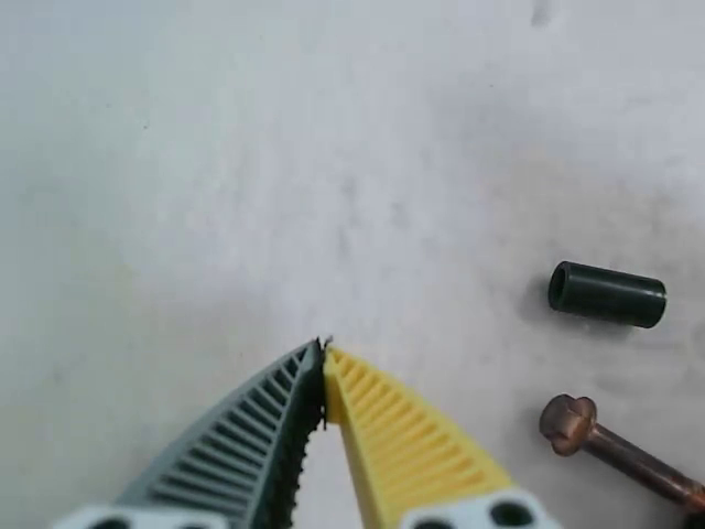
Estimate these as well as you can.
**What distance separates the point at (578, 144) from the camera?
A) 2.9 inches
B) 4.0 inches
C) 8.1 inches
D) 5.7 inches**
C)

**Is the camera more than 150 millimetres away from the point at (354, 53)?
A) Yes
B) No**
A)

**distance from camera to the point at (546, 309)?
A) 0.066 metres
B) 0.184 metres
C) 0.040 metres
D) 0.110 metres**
B)

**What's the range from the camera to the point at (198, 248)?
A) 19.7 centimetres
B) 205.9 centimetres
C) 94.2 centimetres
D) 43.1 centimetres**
A)

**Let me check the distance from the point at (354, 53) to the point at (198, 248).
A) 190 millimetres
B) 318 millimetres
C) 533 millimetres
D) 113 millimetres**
D)

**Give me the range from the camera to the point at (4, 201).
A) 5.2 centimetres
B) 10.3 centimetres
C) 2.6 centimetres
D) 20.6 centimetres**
D)

